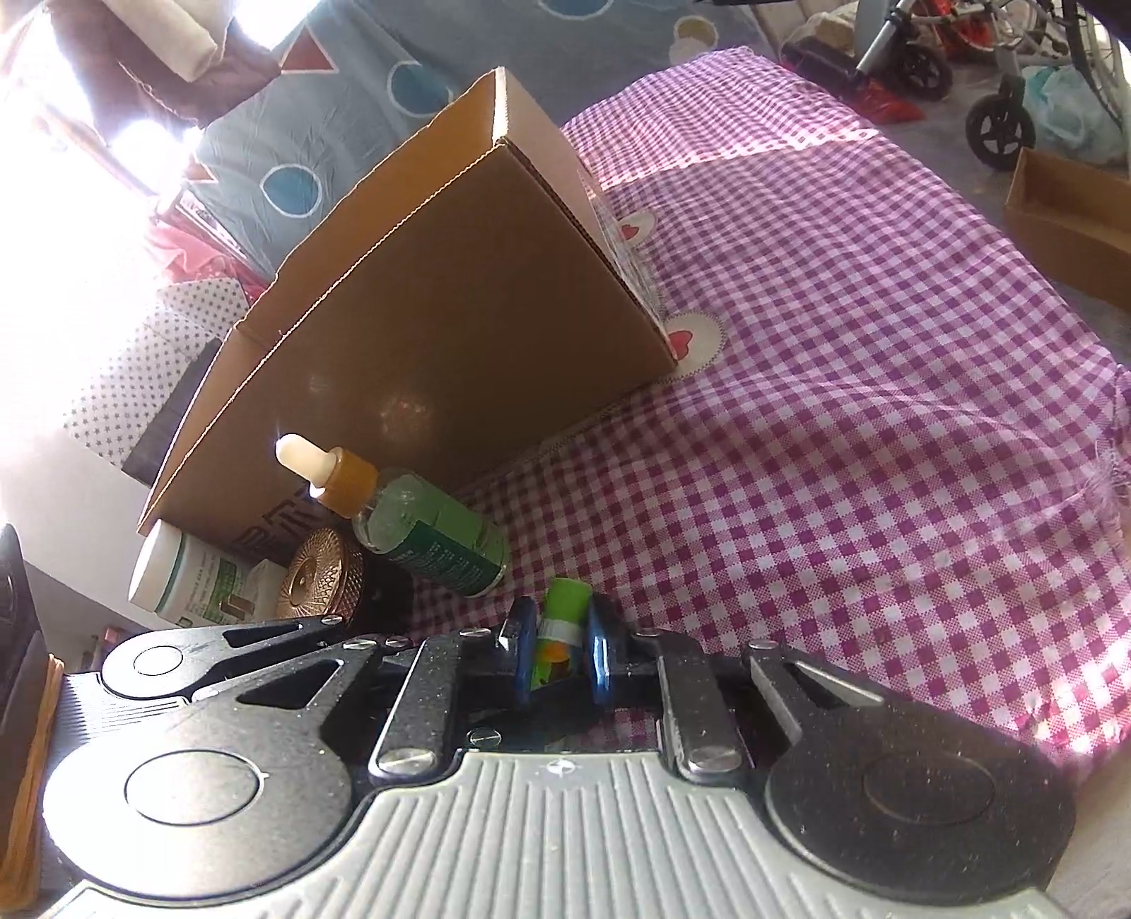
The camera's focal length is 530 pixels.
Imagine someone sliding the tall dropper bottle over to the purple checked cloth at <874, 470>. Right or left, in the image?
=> right
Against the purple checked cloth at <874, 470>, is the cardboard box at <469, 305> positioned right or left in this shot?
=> left
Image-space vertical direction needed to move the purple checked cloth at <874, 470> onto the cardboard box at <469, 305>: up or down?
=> up
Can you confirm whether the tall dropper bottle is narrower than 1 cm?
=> nope
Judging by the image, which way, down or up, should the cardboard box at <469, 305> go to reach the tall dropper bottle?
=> down
